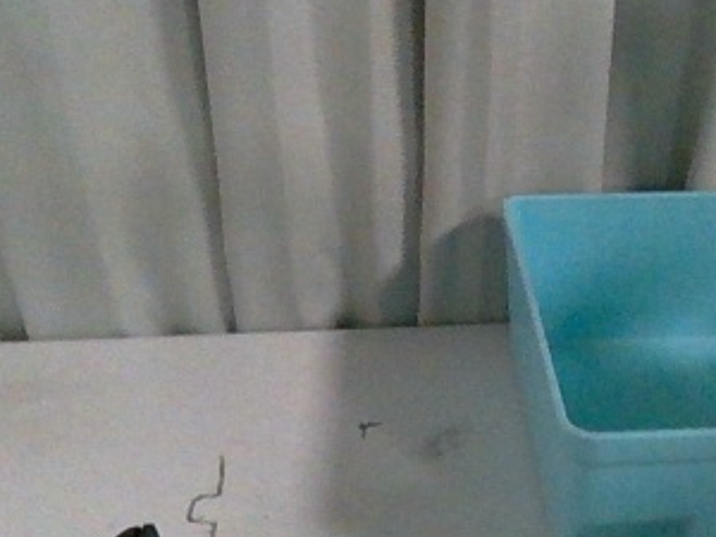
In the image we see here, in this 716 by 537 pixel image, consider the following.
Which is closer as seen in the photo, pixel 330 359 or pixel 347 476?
pixel 347 476

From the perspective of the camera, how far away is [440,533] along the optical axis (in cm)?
46.6

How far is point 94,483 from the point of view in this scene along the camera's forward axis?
519 mm

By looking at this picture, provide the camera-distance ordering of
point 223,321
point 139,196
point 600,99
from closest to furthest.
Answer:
point 600,99 → point 139,196 → point 223,321

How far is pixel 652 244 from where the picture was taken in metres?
0.580

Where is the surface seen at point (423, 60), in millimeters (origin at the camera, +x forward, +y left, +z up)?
(547, -38, 117)

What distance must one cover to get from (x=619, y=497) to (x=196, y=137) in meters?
0.330

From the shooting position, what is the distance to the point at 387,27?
534mm

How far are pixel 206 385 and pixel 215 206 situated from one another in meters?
0.111

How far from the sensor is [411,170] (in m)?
0.585

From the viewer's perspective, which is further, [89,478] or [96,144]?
[96,144]

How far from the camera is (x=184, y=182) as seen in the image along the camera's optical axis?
59.1cm

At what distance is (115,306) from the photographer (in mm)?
637

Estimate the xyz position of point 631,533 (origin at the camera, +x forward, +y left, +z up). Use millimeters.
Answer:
(386, -115, -111)

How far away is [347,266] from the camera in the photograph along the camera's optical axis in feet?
2.048

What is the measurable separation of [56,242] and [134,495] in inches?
7.13

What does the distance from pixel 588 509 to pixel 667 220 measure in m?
0.251

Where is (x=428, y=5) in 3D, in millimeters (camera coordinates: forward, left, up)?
(522, -39, 140)

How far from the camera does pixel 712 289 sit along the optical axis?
1.945 ft

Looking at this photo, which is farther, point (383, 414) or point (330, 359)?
point (330, 359)

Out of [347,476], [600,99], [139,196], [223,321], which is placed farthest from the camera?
[223,321]

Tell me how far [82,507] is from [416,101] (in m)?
0.289

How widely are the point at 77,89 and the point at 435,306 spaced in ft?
0.840
